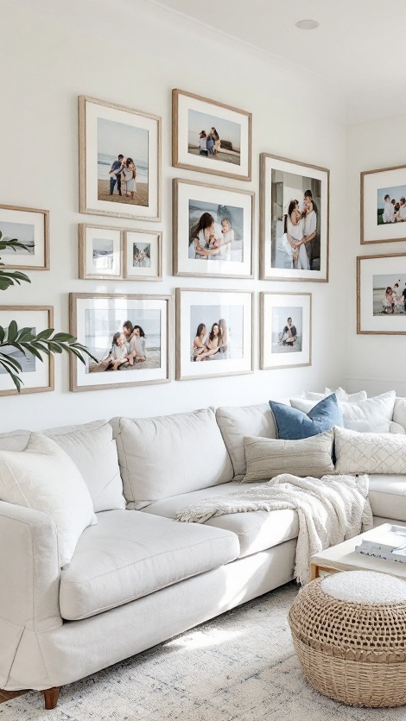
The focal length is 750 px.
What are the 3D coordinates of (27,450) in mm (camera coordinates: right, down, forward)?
(-712, 364, 3026)

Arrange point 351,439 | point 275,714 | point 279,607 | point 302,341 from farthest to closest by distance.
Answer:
point 302,341 > point 351,439 > point 279,607 > point 275,714

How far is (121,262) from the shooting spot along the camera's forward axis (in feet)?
12.8

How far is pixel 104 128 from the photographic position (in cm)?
381

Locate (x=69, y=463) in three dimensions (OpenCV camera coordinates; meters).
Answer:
(-0.55, 0.42, 3.06)

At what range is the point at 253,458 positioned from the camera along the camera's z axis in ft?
13.3

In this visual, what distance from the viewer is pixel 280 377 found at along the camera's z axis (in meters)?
5.03

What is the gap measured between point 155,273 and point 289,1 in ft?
5.01

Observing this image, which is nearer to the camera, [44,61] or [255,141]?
[44,61]

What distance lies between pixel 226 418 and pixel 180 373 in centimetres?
37

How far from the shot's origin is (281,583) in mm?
3485

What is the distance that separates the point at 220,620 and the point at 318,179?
321 centimetres

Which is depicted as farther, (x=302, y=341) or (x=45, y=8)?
(x=302, y=341)

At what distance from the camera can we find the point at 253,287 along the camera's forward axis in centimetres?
477

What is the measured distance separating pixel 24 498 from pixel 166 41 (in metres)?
2.66

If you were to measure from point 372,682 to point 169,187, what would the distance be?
2.81 meters

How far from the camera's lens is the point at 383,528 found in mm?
3320

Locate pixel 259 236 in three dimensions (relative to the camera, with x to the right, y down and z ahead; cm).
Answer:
(36, -79, 479)

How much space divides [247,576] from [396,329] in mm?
2611

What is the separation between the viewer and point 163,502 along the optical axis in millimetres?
3616

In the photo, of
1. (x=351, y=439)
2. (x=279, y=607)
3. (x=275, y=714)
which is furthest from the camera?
(x=351, y=439)

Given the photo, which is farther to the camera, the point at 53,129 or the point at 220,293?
the point at 220,293

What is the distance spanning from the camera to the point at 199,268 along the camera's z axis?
4.35m
